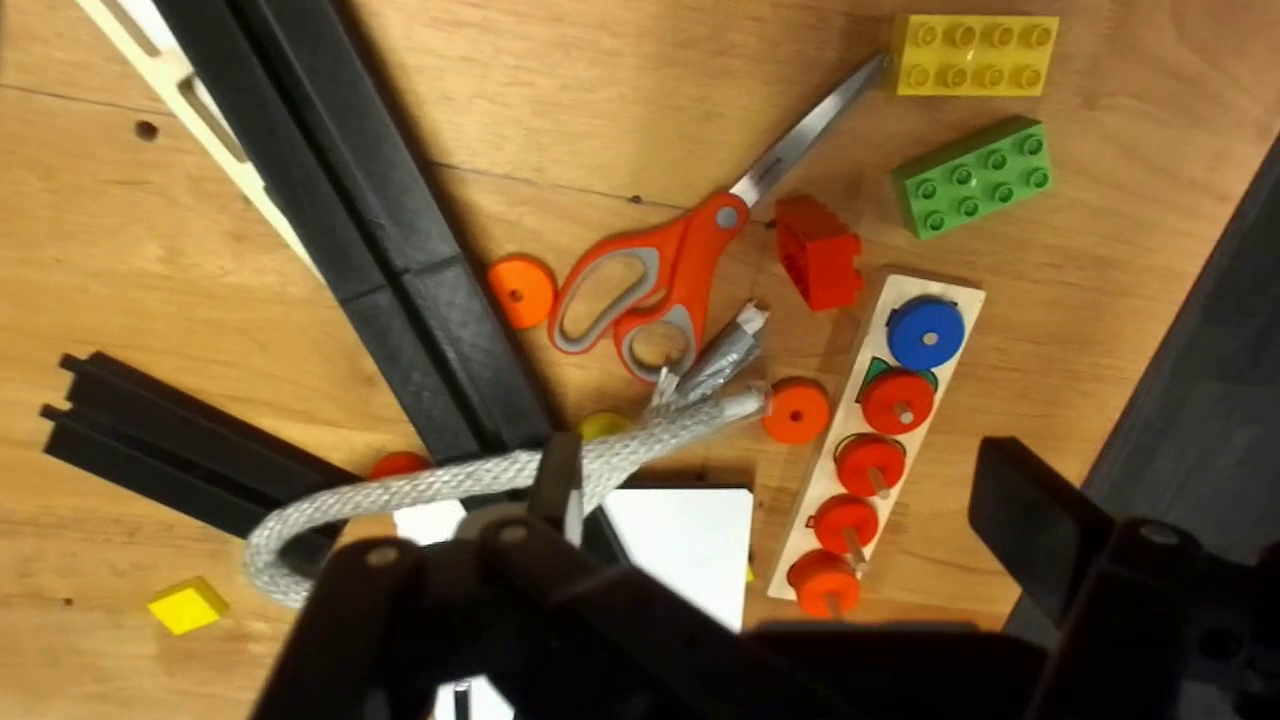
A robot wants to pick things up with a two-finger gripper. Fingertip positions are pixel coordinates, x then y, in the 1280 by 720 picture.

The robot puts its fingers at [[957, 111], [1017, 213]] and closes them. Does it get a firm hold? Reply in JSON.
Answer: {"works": true}

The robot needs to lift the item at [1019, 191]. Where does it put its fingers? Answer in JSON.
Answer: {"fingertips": [[952, 120], [976, 227]]}

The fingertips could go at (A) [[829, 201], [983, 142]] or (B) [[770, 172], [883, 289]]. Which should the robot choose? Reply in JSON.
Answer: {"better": "B", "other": "finger_hits_object"}

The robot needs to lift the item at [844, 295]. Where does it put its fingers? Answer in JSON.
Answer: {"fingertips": [[766, 258], [866, 238]]}

